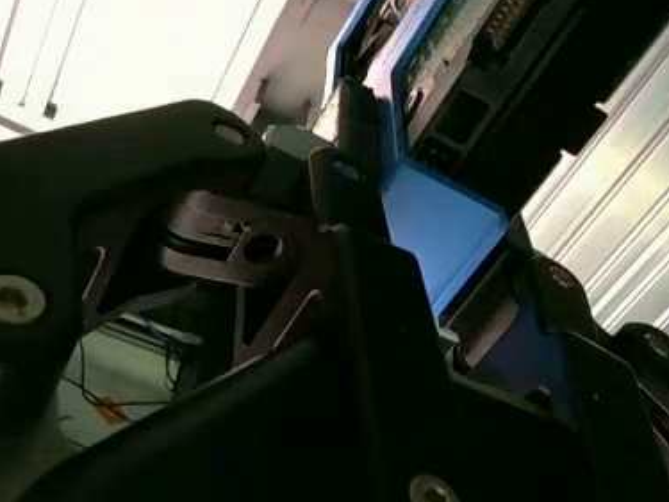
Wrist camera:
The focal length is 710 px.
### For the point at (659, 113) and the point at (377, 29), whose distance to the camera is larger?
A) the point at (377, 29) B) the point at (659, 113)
B)

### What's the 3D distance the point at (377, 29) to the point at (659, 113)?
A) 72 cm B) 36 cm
B)

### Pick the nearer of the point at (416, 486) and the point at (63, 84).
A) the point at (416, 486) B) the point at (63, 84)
A)

